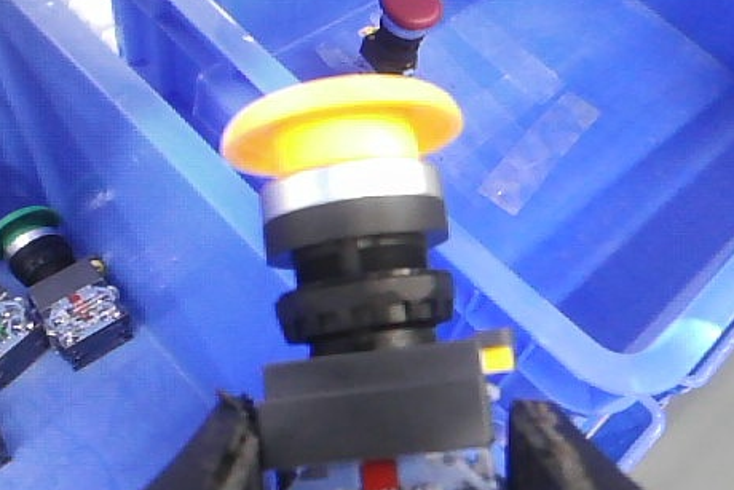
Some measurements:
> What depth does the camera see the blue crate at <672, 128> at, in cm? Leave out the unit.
57.2
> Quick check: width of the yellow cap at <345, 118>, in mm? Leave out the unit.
12
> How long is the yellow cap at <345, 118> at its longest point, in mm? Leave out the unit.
36
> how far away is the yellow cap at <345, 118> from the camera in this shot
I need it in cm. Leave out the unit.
11.5
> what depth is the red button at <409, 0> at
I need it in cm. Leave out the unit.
50.0
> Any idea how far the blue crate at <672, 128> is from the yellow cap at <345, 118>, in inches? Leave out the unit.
20.2
